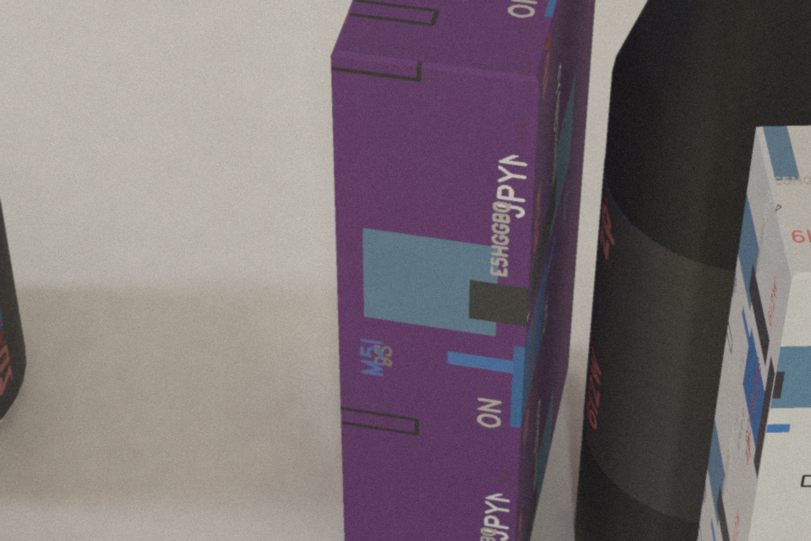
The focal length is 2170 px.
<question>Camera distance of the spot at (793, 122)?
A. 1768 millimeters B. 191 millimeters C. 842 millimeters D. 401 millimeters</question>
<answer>D</answer>
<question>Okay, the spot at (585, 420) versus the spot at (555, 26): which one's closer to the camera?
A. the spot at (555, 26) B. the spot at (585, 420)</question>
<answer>A</answer>
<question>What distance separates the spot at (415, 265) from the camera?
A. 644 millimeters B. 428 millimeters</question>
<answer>B</answer>
